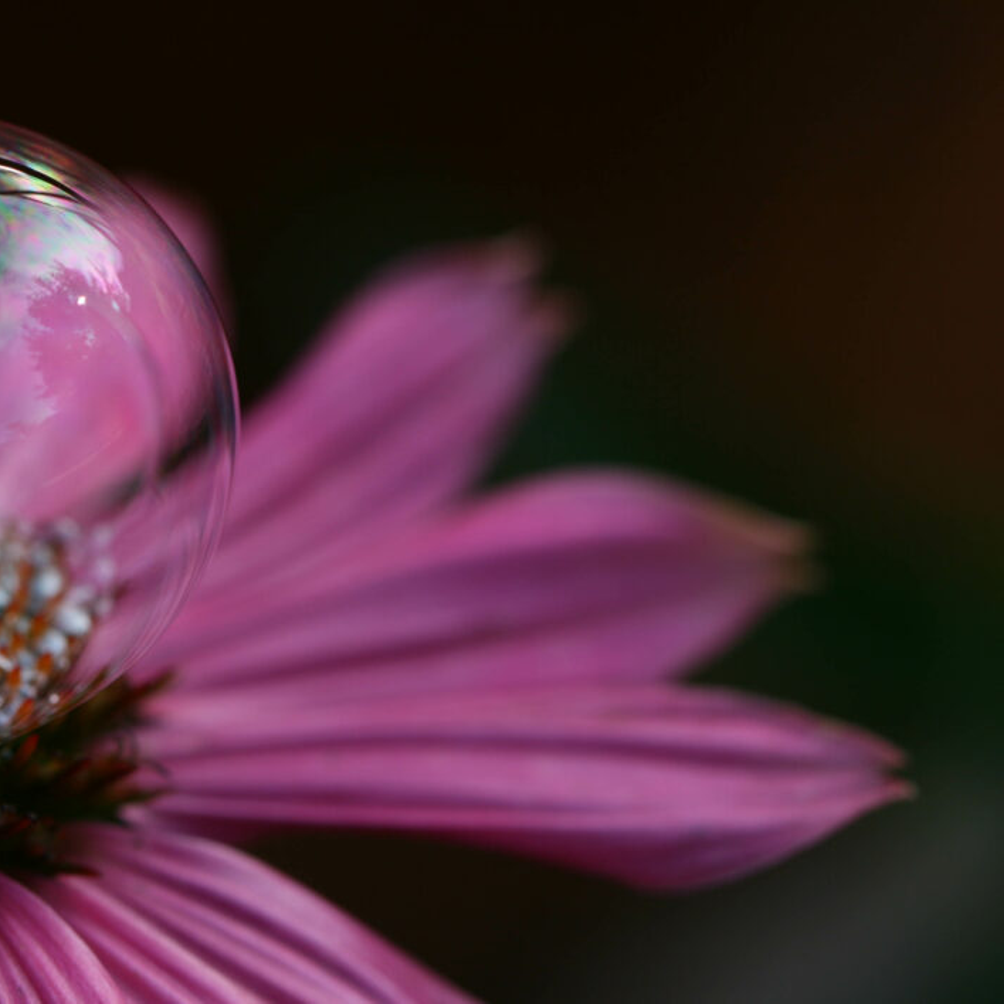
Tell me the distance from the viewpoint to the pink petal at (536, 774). That's 107 mm.
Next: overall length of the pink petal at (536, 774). 37 mm, roughly.
